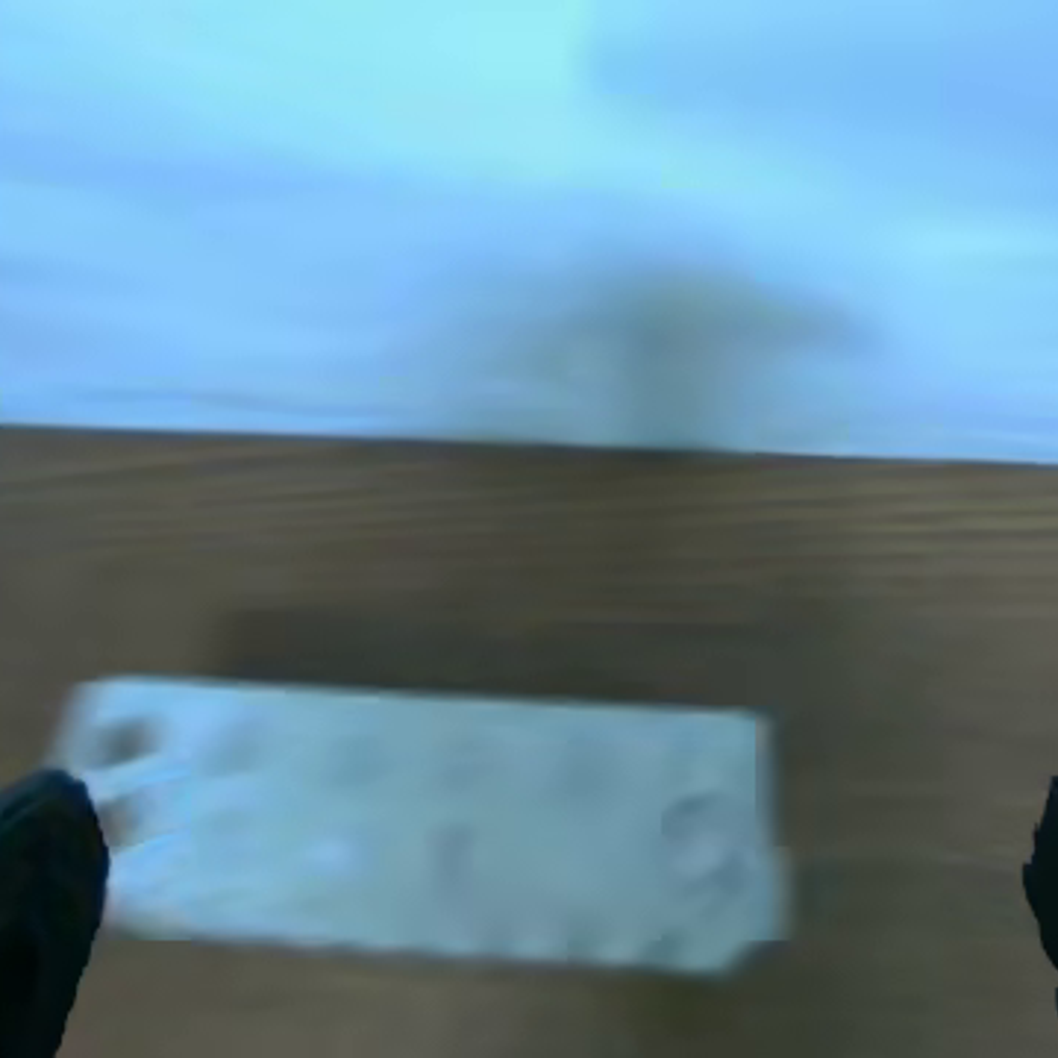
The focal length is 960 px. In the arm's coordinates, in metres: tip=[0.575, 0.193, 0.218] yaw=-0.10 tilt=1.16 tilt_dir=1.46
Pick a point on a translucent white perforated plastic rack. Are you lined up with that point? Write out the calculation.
Translucent white perforated plastic rack: pixel (374, 821)
Where the gripper would land if lowered straight down: (598, 1032)
Error right in the image ≈ -0.056 m
Error up in the image ≈ 0.038 m
Image right, in the arm's axes = (cos(yaw), sin(yaw)) = (cos(-0.10), sin(-0.10)) = (0.995, -0.100)
Image up, in the arm's axes = (-sin(yaw), cos(yaw)) = (0.100, 0.995)
Move = error right × image right + error up × image up = -0.056 × (0.995, -0.100) + 0.038 × (0.100, 0.995) = (-0.052, 0.043) m
New position = tip + move = (0.575, 0.193) + (-0.052, 0.043) = (0.523, 0.236) m
Distance to move = √((-0.052)² + 0.043²) = 0.067 m
Lined up (within 0.02 m)? 0.067 ≥ 0.02, so no
